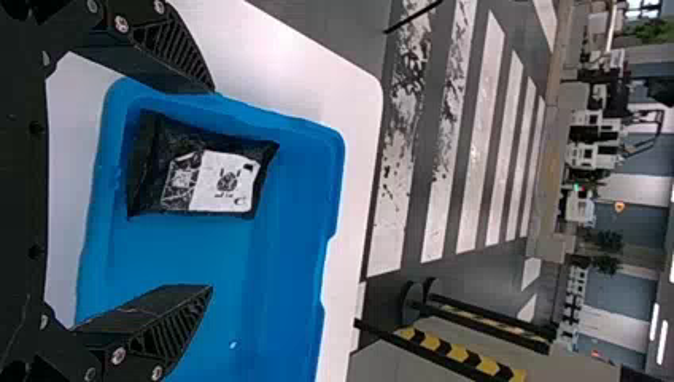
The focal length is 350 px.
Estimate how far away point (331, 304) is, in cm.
53.0
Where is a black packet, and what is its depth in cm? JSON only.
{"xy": [197, 169], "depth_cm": 29.1}
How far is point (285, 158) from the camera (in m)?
0.410
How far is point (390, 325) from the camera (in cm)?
234.1
